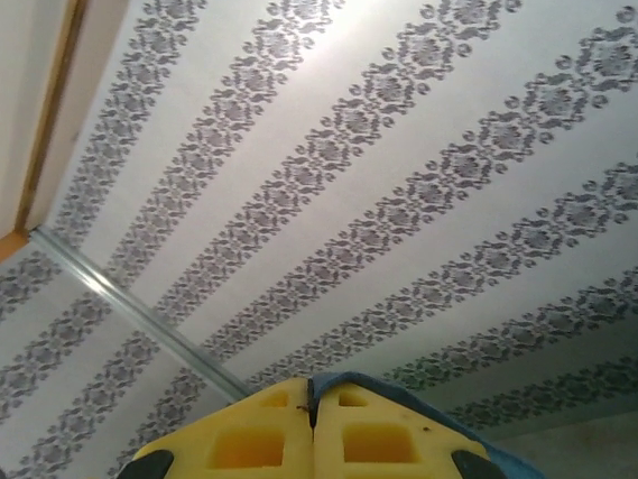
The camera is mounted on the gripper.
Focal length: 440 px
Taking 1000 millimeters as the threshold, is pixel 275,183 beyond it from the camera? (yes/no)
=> No.
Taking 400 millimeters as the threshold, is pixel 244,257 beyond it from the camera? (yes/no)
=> Yes.
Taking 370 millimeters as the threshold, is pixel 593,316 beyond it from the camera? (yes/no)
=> Yes.
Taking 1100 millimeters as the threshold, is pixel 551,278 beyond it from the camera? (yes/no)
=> No.
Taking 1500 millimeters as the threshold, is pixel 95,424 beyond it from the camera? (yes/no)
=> No.
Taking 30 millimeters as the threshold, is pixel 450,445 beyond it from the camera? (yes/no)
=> Yes.
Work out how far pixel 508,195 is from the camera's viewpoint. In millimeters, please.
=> 548
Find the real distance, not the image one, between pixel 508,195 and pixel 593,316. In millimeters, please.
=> 223
